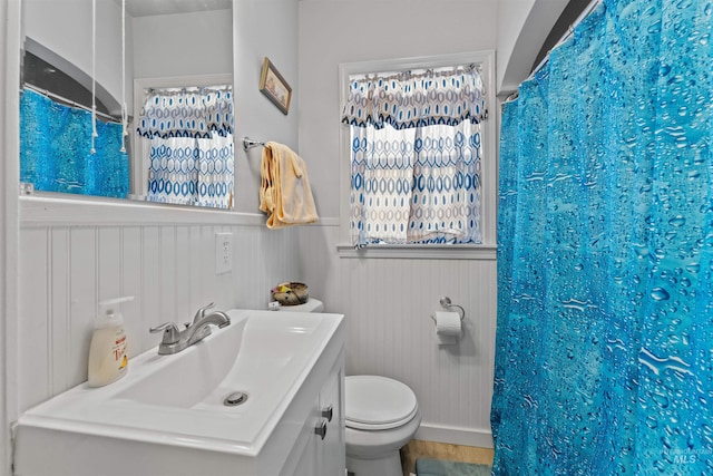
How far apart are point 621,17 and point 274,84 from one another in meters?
1.32

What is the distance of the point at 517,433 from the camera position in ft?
4.22

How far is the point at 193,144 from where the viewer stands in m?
1.01

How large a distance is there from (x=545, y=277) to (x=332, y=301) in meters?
1.17

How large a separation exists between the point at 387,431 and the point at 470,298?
82 cm

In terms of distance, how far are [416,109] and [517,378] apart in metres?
1.43

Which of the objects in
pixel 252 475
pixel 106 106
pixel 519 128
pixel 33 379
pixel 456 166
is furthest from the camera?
pixel 456 166

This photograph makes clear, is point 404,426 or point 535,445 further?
point 404,426

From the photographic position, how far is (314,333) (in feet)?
2.86

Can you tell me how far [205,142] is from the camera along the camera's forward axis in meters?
1.07

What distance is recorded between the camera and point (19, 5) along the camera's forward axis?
0.51 metres

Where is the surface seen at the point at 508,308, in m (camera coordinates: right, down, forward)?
(0.71, 0.33, 1.43)

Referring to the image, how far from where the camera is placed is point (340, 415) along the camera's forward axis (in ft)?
3.36

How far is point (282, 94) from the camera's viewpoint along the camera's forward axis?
5.27ft

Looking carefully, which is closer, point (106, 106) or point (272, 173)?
point (106, 106)

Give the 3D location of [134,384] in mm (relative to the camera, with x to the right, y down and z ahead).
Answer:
(-434, 285, 596)

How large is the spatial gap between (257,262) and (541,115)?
127cm

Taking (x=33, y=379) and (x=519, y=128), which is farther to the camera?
(x=519, y=128)

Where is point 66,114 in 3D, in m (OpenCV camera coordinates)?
(-0.58, -0.25, 0.61)

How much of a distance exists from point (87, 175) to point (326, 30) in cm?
170

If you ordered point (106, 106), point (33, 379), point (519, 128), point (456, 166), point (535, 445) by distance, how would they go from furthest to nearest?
1. point (456, 166)
2. point (519, 128)
3. point (535, 445)
4. point (106, 106)
5. point (33, 379)

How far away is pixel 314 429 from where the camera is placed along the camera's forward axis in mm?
720

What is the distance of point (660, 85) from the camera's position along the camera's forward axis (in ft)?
1.86
